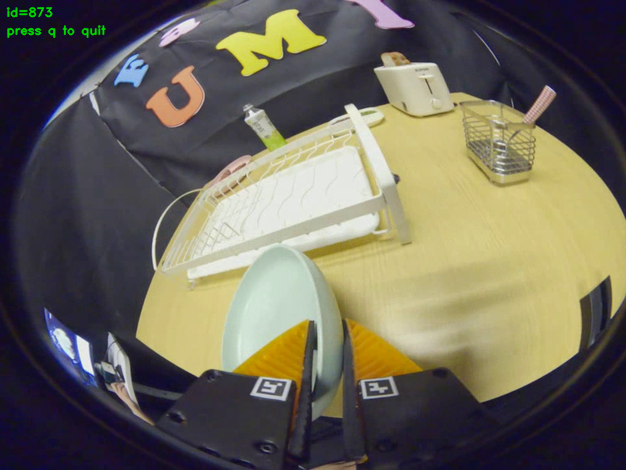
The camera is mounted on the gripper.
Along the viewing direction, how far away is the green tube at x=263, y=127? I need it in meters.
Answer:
0.50 meters
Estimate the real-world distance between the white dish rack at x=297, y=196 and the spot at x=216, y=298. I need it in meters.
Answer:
0.24 meters
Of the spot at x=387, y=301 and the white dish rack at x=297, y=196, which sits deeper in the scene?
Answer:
The white dish rack at x=297, y=196
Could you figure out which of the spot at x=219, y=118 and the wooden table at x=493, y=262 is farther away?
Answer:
The spot at x=219, y=118
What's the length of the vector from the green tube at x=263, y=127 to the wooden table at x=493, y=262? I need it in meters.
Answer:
0.60 meters
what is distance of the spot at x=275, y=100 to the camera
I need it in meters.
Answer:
0.63 meters
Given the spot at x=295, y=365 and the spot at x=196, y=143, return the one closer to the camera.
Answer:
The spot at x=295, y=365
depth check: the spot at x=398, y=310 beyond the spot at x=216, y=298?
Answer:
No
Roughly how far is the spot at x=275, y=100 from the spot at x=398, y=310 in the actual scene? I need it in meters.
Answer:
0.85 meters
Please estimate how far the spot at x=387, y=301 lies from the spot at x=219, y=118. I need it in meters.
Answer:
0.92 meters
